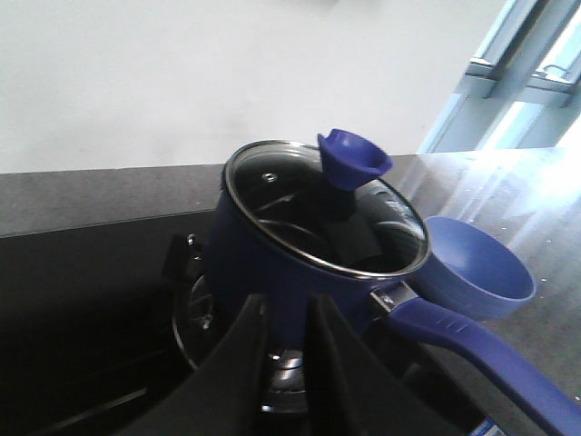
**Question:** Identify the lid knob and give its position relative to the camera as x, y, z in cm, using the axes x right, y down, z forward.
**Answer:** (4.5, -2.9, 33.0)

